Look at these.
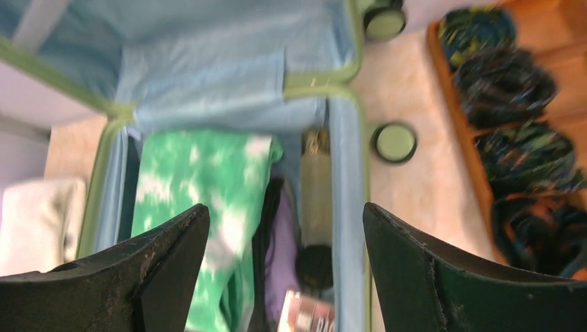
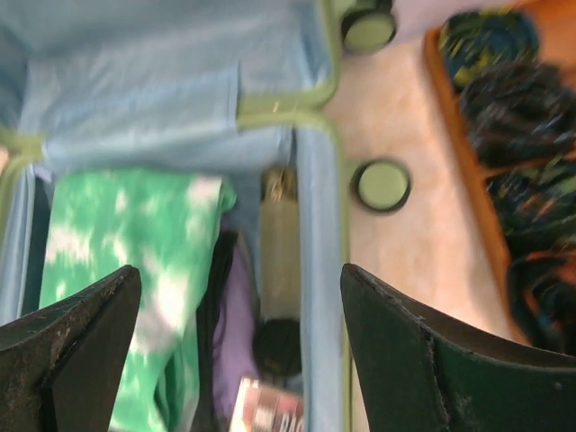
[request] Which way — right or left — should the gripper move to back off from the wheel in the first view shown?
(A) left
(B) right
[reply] (A)
